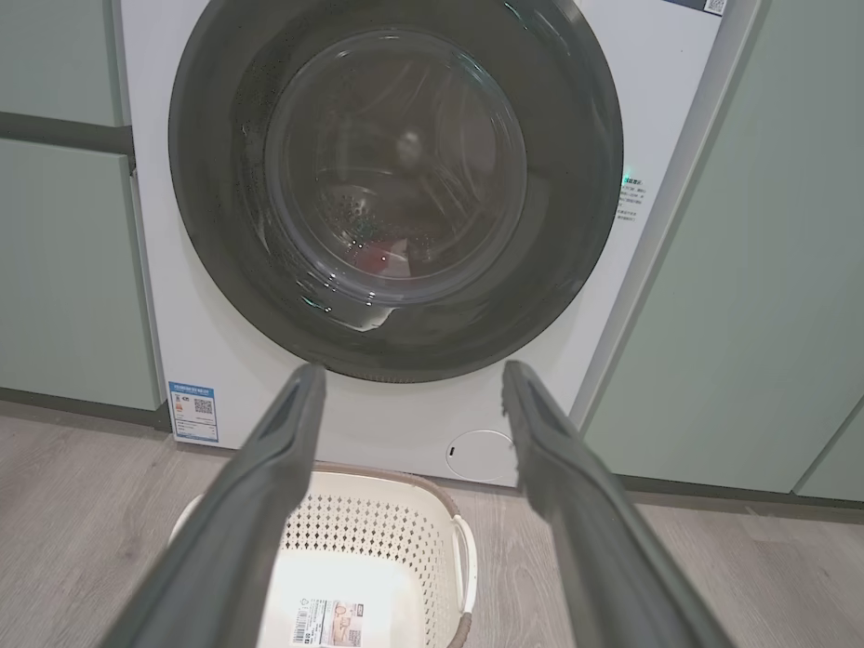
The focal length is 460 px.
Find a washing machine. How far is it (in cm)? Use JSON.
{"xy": [406, 150], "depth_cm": 53.5}
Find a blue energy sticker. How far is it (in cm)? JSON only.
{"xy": [192, 398], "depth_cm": 70.3}
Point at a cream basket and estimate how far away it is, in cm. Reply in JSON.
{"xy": [378, 540], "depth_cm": 62.4}
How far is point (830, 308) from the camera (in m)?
0.606
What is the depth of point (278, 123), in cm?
51.9
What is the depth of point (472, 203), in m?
0.554
